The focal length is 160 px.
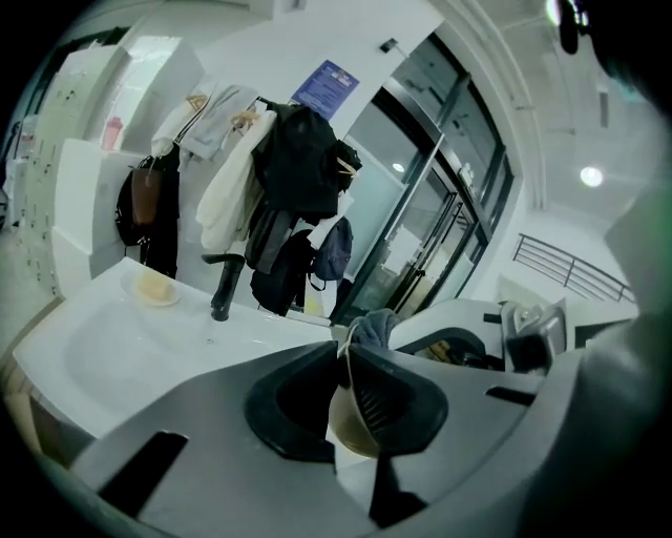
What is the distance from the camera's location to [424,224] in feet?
6.225

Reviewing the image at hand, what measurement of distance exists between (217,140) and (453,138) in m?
2.676

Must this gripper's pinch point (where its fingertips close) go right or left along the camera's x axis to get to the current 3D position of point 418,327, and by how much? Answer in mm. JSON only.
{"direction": "right", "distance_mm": 57}

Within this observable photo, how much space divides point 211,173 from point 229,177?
18.54 inches

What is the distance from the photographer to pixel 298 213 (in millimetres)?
780

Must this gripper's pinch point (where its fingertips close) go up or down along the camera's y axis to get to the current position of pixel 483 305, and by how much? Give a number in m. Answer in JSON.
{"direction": "up", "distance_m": 0.024}

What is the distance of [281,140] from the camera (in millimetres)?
545

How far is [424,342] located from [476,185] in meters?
3.325

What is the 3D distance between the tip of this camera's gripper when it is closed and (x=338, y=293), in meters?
1.830

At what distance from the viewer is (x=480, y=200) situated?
2.208 m

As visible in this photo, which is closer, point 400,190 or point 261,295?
point 261,295

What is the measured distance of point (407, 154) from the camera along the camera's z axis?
1.525m

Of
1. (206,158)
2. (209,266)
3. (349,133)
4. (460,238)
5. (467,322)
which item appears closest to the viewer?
(467,322)

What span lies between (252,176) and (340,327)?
6.155ft

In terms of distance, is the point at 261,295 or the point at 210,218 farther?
the point at 261,295

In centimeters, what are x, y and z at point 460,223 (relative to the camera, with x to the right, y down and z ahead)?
(191.9, -67.2, 212.3)

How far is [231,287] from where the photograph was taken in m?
0.312

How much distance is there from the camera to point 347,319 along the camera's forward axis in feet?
6.640

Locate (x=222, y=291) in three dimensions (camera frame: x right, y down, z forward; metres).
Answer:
(-0.240, 0.053, 0.279)

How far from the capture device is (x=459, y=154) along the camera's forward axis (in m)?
1.705

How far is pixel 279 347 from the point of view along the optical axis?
0.379 meters

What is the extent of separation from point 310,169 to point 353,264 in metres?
1.259

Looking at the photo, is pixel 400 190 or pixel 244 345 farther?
pixel 400 190

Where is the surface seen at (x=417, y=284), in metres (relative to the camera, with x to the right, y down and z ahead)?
(1.126, 0.272, 2.158)

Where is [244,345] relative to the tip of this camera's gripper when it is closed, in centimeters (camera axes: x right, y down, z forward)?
(-24.0, 14.1, 21.7)

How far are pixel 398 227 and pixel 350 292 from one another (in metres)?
0.934

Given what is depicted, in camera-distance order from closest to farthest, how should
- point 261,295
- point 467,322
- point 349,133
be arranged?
point 467,322 → point 261,295 → point 349,133
